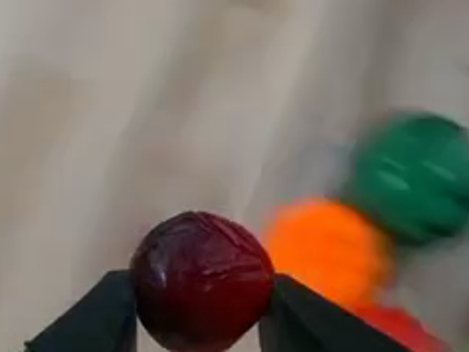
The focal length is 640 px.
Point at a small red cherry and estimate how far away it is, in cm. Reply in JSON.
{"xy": [202, 273], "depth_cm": 9.5}
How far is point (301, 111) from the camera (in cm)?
33.6
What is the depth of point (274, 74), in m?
0.34
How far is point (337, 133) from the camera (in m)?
0.33
